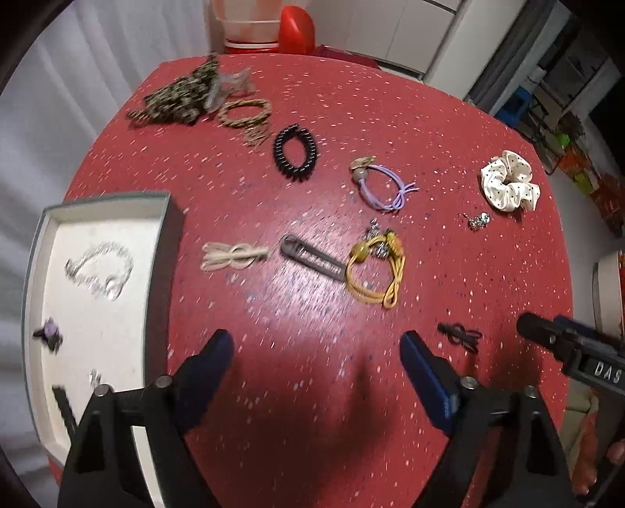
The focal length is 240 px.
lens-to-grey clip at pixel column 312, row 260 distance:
7.1 inches
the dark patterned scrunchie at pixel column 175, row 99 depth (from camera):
7.4 inches
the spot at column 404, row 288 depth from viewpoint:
7.3 inches
